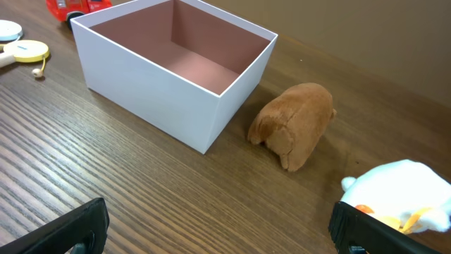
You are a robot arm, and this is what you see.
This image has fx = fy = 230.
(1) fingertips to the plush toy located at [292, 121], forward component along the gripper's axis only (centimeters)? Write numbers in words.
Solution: Sixteen centimetres.
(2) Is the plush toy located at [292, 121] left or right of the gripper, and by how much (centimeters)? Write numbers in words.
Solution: Seven centimetres right.
